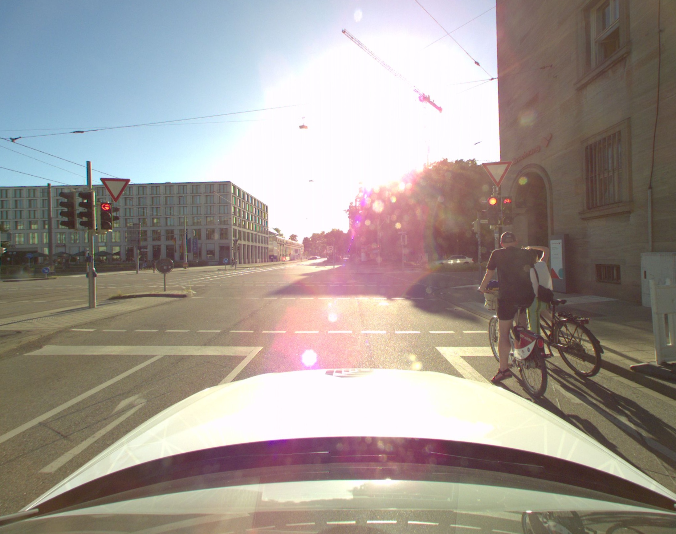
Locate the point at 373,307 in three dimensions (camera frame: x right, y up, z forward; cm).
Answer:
(109, -124, 927)

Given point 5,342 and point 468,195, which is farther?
point 468,195

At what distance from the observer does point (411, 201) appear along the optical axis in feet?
139

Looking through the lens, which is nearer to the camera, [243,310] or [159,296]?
[243,310]

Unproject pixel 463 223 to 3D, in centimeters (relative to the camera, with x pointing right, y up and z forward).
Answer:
(1835, 621, 4287)

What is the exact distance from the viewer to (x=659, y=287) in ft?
11.7

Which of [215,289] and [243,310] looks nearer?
[243,310]

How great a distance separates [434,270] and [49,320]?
22.4m

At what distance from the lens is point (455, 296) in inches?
441

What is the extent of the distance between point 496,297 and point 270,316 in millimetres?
5722

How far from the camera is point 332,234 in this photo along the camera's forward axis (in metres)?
77.1

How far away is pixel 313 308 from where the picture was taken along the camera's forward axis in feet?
30.7

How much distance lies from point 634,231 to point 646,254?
0.93m

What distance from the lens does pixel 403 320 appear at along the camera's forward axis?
7255mm

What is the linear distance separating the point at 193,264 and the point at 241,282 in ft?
193

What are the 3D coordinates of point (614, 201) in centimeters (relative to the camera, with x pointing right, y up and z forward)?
(772, 181, 809)

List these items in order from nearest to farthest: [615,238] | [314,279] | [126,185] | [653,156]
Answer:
[653,156] < [615,238] < [126,185] < [314,279]

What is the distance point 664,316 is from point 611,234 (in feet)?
20.2

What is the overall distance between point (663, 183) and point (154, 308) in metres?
13.9

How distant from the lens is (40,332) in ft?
20.9

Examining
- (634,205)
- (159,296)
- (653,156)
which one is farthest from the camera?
(159,296)

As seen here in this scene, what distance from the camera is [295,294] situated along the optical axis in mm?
12566

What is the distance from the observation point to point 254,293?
513 inches
